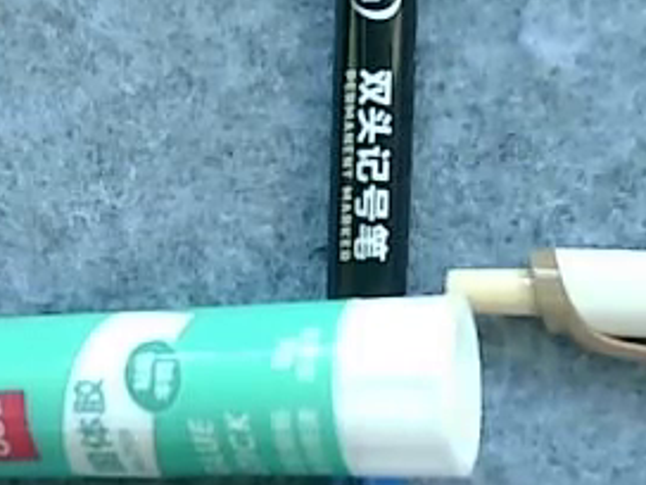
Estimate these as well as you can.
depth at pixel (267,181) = 0.15m.
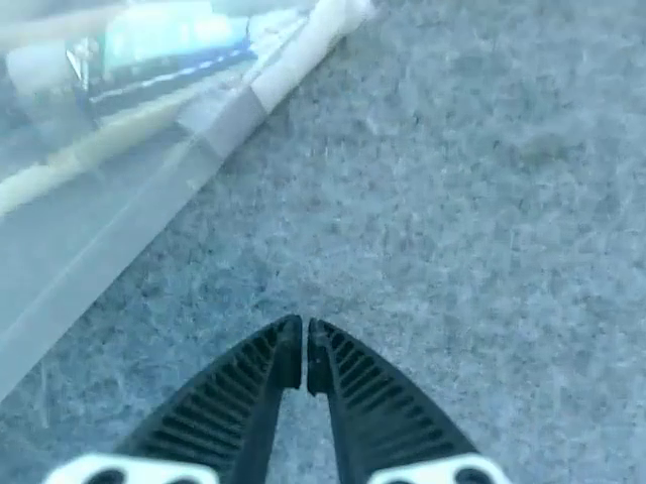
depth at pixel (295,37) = 0.18m.
